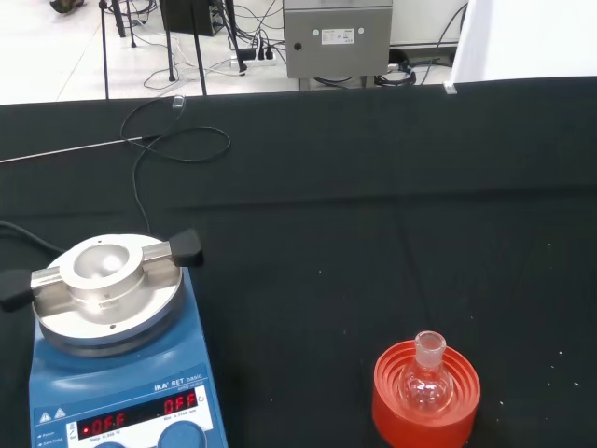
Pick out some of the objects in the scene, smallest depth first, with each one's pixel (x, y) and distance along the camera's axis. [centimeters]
red plastic flask holder: [401, 427], 49.9 cm
blue magnetic hotplate stirrer: [120, 359], 53.5 cm
gray metal control box: [325, 38], 242.8 cm

